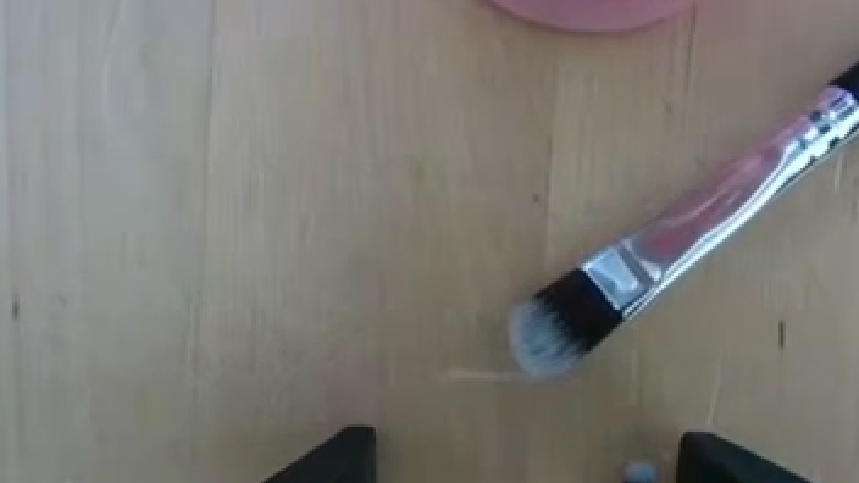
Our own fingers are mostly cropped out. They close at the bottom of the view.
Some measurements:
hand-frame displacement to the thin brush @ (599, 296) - right: 0.8 cm, up: 2.5 cm and back: 0.2 cm
